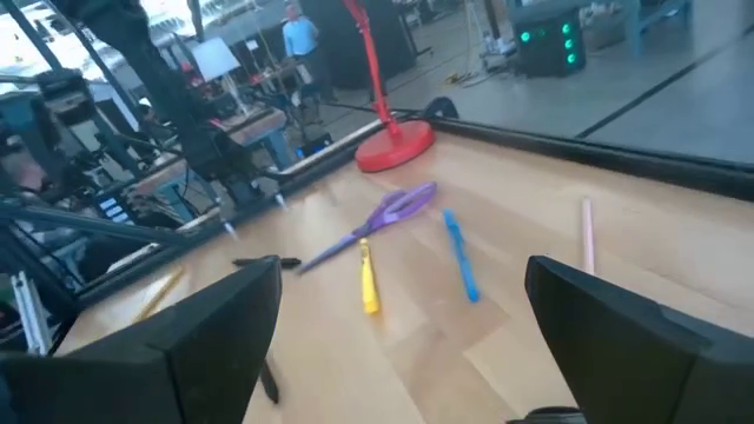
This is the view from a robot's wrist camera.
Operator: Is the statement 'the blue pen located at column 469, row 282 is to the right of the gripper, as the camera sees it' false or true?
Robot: true
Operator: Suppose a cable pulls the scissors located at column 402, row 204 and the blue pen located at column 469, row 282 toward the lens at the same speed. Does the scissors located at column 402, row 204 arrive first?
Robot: no
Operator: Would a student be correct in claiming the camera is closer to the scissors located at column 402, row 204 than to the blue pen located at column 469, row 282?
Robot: no
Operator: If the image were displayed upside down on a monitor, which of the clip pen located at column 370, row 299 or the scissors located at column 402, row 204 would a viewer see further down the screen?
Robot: the scissors
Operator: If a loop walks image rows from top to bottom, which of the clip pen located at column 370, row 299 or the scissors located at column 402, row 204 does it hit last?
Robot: the clip pen
